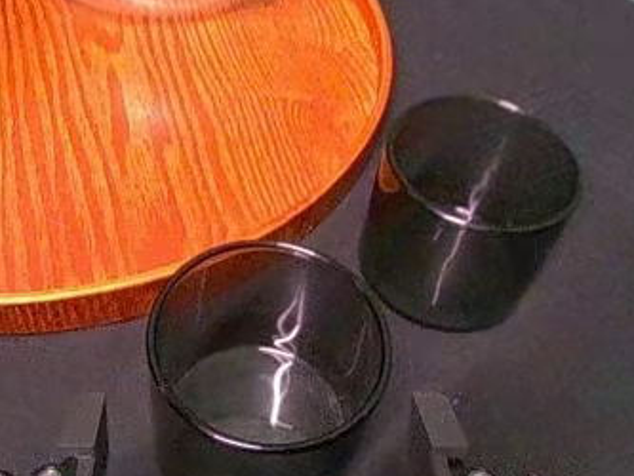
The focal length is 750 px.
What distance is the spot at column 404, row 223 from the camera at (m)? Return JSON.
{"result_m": 0.255}
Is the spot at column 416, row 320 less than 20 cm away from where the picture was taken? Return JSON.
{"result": false}
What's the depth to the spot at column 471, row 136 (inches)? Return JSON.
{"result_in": 11.5}
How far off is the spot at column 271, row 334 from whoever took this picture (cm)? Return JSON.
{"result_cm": 25.6}
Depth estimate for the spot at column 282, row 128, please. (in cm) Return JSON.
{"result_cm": 33.3}
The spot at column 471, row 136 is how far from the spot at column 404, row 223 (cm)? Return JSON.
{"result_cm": 5.9}
